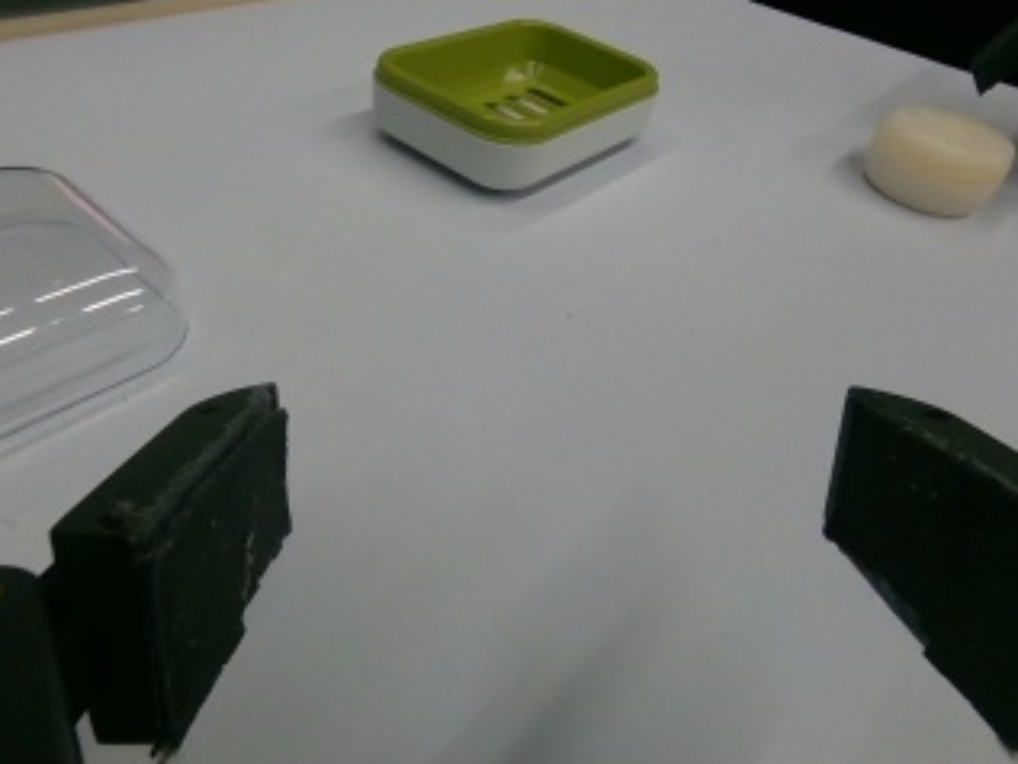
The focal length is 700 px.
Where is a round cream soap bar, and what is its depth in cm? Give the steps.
Pixel: (939, 158)
Edges: (921, 210), (954, 113)
Size in the image = √((954 - 921)² + (210 - 113)²) = 102 px
Real size ≈ 5.3 cm
Distance from the camera = focal length × real size / size in the image = 700 × 5.3 / 102 = 36.4 cm
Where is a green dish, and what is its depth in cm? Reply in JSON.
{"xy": [515, 78], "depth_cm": 38.5}
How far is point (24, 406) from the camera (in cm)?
19.7
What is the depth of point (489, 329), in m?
0.253
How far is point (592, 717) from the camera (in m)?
0.162
